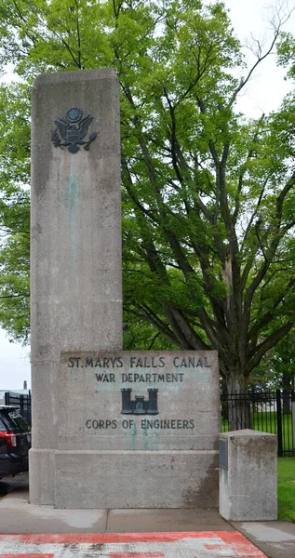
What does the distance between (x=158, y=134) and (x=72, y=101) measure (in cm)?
781

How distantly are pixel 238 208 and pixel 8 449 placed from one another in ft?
38.7

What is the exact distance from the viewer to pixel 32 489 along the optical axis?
33.0 ft

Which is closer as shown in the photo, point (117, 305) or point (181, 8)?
point (117, 305)

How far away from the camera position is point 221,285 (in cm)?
1817

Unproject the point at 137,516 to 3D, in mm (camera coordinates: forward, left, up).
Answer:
(8820, 145, -3364)

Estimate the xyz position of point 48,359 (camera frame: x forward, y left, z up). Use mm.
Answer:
(10328, 1634, -1334)

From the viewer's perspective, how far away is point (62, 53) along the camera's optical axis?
16.7 metres

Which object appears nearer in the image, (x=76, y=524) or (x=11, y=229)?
(x=76, y=524)

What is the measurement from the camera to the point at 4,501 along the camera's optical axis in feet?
33.4

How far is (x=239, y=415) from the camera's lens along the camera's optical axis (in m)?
18.3

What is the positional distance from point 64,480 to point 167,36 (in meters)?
13.8

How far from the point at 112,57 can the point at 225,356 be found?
9.49 meters

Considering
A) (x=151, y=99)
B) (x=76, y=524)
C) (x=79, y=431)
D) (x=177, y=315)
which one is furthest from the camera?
(x=177, y=315)

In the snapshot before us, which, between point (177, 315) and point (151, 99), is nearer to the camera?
point (151, 99)

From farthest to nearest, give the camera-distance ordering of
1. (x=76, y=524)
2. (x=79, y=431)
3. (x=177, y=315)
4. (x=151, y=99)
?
(x=177, y=315)
(x=151, y=99)
(x=79, y=431)
(x=76, y=524)

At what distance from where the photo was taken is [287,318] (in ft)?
64.7

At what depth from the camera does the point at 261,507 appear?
8.48 m

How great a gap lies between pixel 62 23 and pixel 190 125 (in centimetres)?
450

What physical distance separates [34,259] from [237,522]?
5277 mm

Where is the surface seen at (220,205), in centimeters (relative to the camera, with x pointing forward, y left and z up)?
(1997, -233, 234)

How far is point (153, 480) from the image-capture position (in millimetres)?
9508

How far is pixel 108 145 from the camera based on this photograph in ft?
35.1
